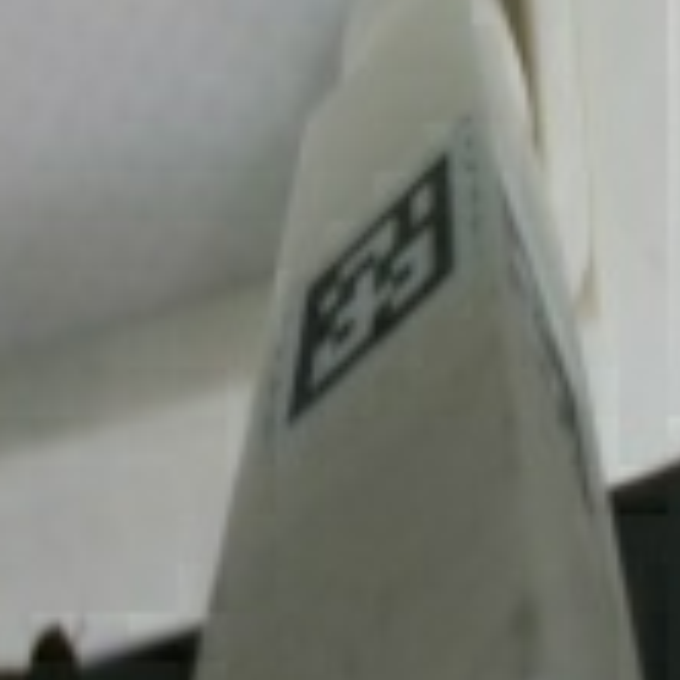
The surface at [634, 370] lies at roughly 7 in from the camera.
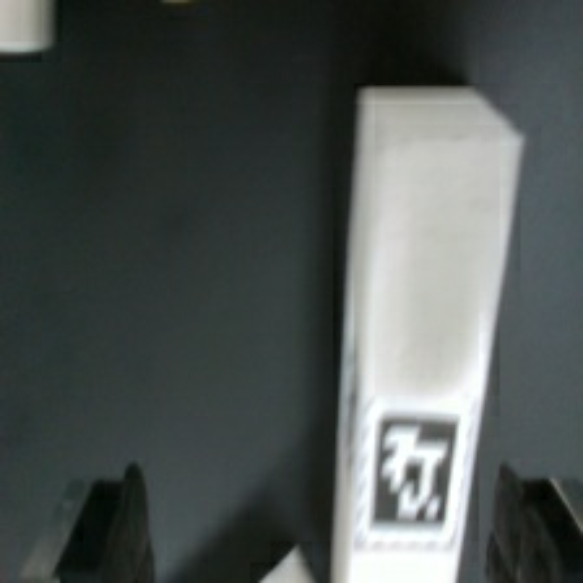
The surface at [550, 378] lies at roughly 5 in from the camera.
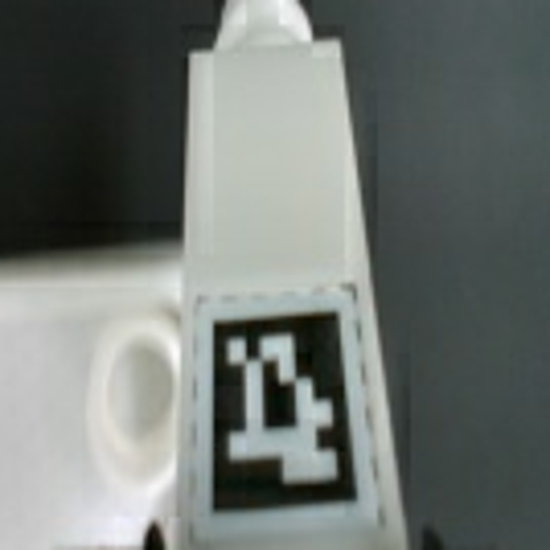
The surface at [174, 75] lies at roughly 9 in from the camera.
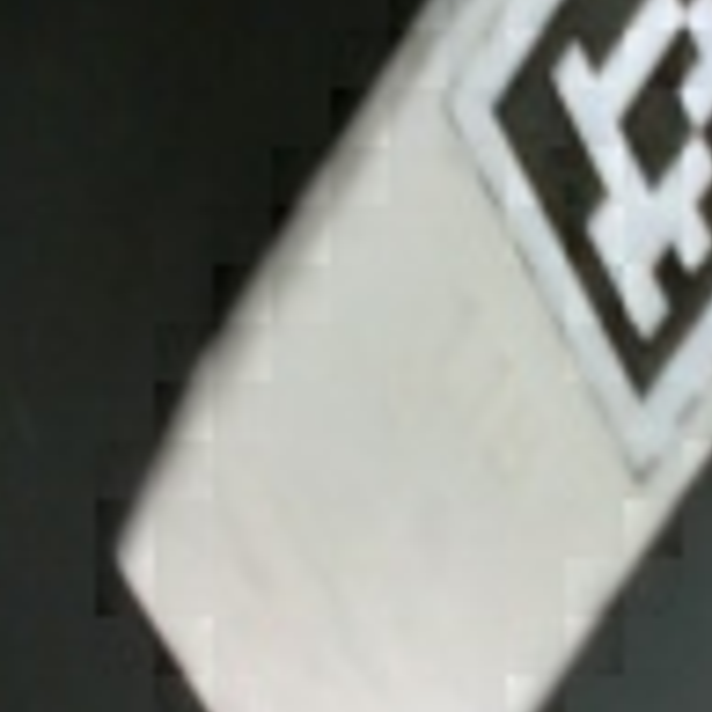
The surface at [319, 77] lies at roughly 5 in from the camera.
